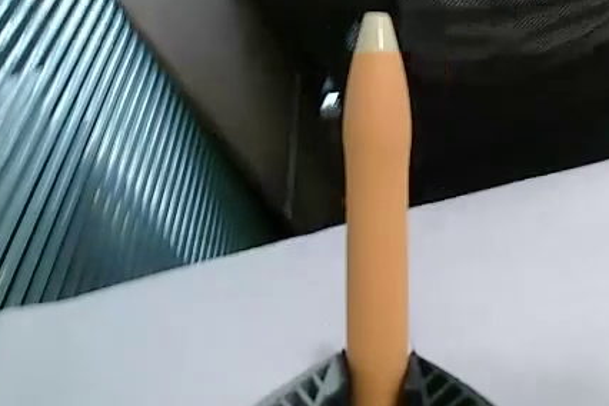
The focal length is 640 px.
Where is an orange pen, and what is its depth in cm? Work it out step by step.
Pixel: (378, 185)
Edge pixels: (346, 306), (408, 307)
Apparent size = √((408 − 346)² + (307 − 306)²) = 62 px
True size ≈ 1.2 cm
Distance from the camera = focal length × true size / apparent size = 640 × 1.2 / 62 = 12.4 cm
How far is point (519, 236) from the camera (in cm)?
53.6
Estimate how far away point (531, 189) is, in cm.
56.1
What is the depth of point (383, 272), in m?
0.126
